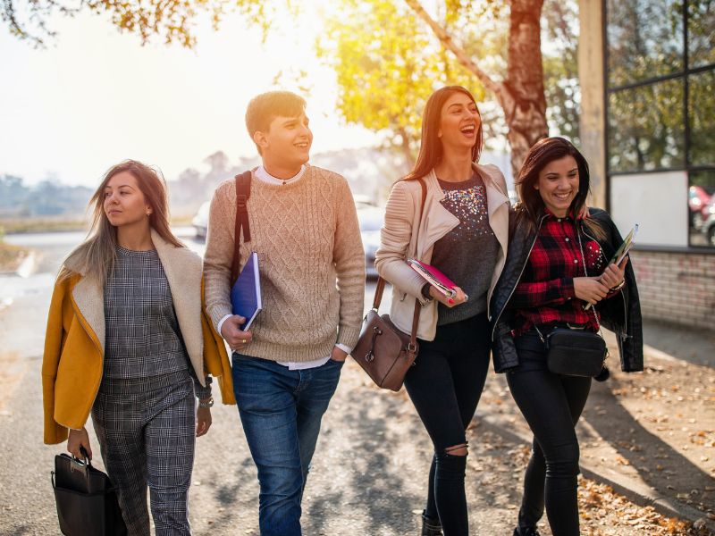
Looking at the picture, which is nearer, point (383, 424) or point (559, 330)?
point (559, 330)

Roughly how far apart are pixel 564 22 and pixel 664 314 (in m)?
17.6

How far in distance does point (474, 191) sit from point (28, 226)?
48.0m

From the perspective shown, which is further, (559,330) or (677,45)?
(677,45)

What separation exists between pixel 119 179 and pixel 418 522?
2.51 m

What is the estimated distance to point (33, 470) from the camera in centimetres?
505

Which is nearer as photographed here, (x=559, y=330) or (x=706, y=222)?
(x=559, y=330)

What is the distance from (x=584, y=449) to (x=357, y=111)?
24.5 ft

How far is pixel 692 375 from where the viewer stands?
7.07m

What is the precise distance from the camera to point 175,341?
3.05 meters

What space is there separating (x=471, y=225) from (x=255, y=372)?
1.14 metres

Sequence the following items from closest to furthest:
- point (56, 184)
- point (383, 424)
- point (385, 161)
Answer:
point (383, 424) < point (56, 184) < point (385, 161)

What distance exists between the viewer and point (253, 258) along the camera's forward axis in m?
2.85

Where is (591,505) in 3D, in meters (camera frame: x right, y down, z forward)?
(1.38, 1.40, 4.21)

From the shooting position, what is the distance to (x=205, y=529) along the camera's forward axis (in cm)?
404

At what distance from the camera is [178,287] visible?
3.04 meters

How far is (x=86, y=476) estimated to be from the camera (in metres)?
2.87

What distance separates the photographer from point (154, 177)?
3.13m

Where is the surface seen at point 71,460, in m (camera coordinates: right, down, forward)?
(-1.17, 0.79, 2.92)

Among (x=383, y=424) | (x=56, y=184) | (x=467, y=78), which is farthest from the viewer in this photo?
(x=56, y=184)

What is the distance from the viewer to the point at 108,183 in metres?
3.04

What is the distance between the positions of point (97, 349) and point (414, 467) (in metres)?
2.73

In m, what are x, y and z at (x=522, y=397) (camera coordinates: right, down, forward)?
(0.71, 0.56, 3.09)
